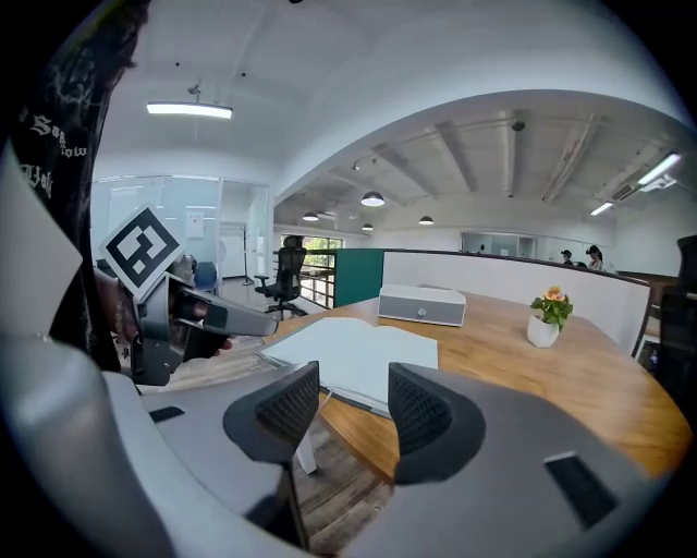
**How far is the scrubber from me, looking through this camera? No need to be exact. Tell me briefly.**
I'd need a view that shows the scrubber, and this one doesn't.

